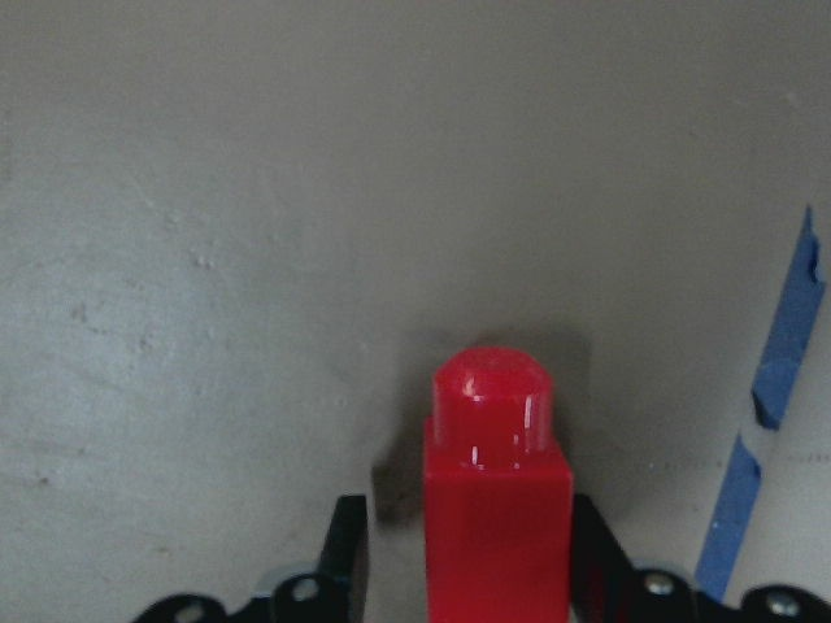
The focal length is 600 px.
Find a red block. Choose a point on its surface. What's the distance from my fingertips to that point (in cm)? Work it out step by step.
Where the fingertips would meet: pixel (464, 533), depth ≈ 16.0 cm
Red block: pixel (497, 474), depth ≈ 12.4 cm
Ahead = object depth - fingertip depth = 12.4 - 16.0 = -3.6 cm
Right of the fingertips ≈ 0.5 cm
Down from the fingertips ≈ -2.5 cm
Straight-line distance = √(ahead² + right² + down²) = √((-3.6)² + 0.5² + (-2.5)²) = 4.4 cm
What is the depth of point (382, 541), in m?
0.16
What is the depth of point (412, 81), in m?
0.14
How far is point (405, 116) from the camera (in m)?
0.14
